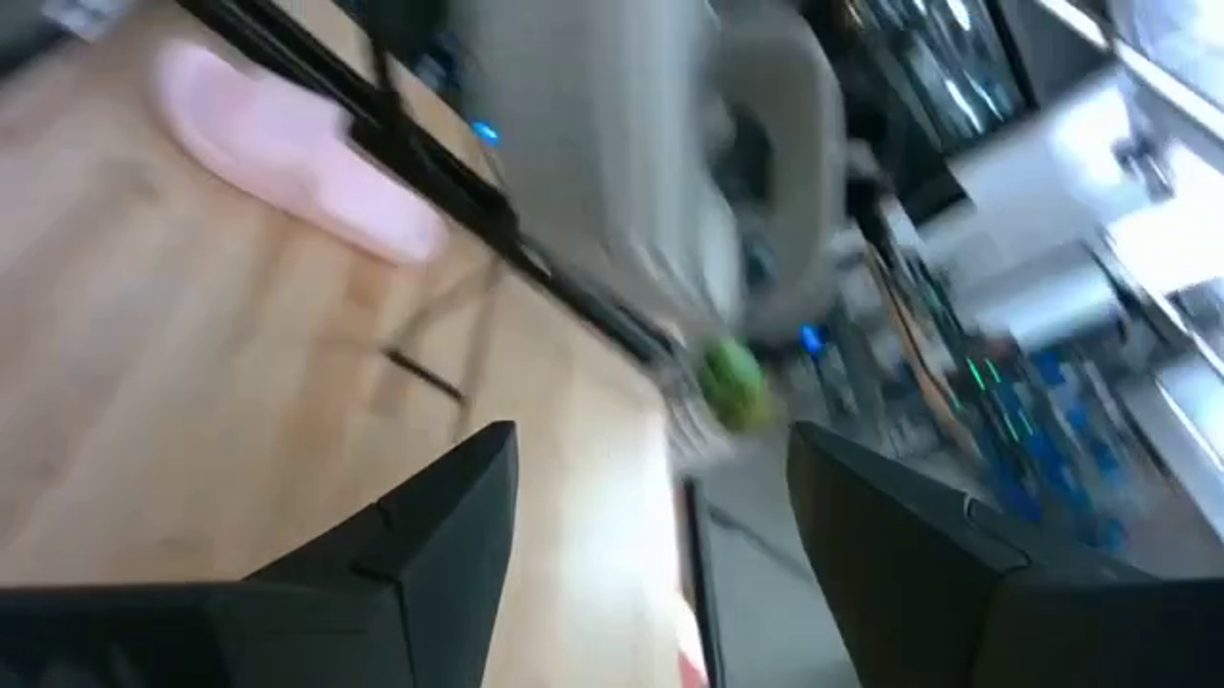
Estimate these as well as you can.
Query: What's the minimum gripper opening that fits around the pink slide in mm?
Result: roughly 99mm
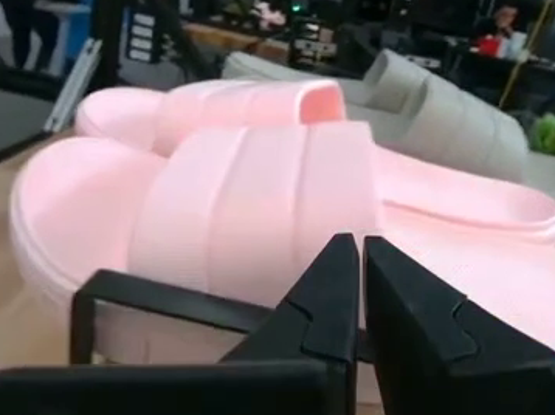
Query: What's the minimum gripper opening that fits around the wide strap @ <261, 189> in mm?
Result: roughly 66mm
